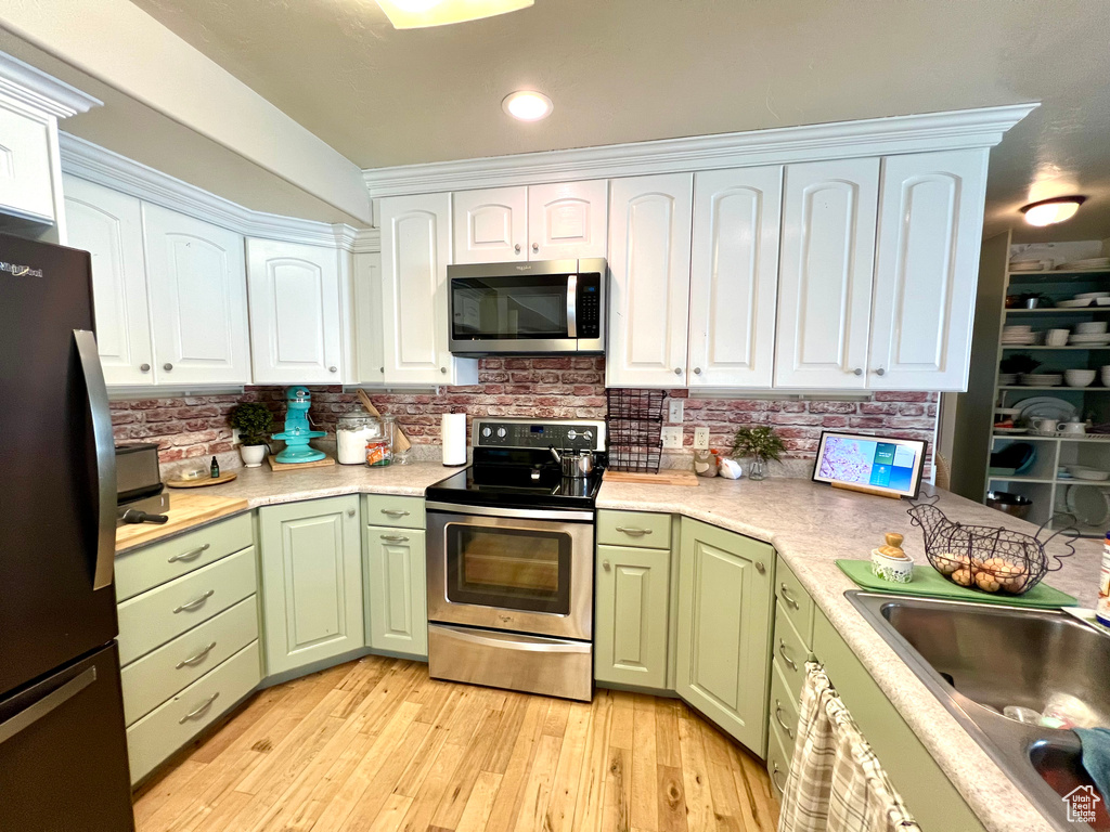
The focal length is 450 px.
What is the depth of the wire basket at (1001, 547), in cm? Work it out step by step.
Opposite edges: (908, 509), (1071, 556)
Physical size ~ 39.8 cm
Size in pixels = sqrt((1071 - 908)**2 + (556 - 509)**2) = 170 px
Distance = focal length * physical size / size in pixels = 450 * 39.8 / 170 = 105.4 cm
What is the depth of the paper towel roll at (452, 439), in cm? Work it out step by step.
Opposite edges: (453, 413), (455, 465)
Physical size ~ 28.0 cm
Size in pixels = sqrt((455 - 453)**2 + (465 - 413)**2) = 52 px
Distance = focal length * physical size / size in pixels = 450 * 28.0 / 52 = 242.3 cm
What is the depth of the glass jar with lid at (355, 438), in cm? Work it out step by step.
Opposite edges: (357, 406), (357, 464)
Physical size ~ 32.1 cm
Size in pixels = 464 - 406 = 58 px
Distance = focal length * physical size / size in pixels = 450 * 32.1 / 58 = 249.1 cm
